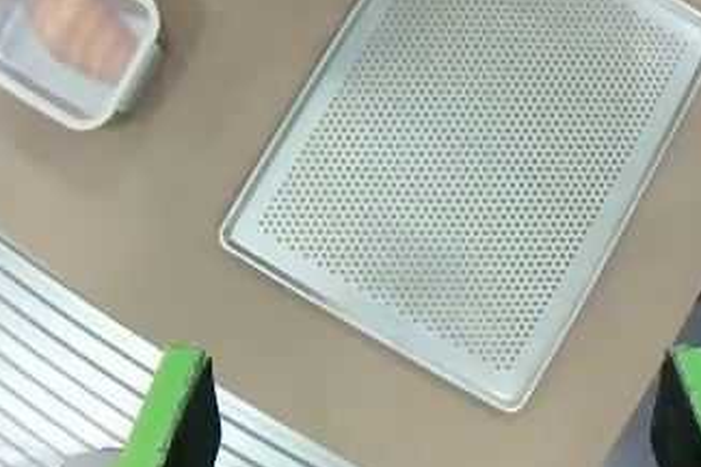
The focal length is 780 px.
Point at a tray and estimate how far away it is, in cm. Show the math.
Location: (474, 132)
Endpoints: (326, 51), (625, 226)
Size in pixels = sqrt((625 - 326)^2 + (226 - 51)^2) = 346 px
Real size: about 31.1 cm
Depth = focal length * real size / size in pixels = 780 * 31.1 / 346 = 70.1 cm
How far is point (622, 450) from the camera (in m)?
1.519
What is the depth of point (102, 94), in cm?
68.2
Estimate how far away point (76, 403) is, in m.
0.786
